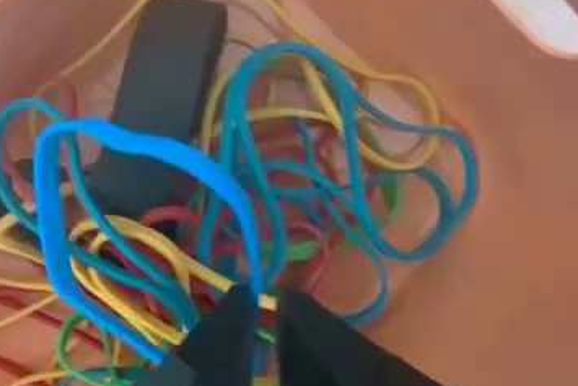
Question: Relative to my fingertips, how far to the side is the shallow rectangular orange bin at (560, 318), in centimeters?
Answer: Right 6.5 centimeters.

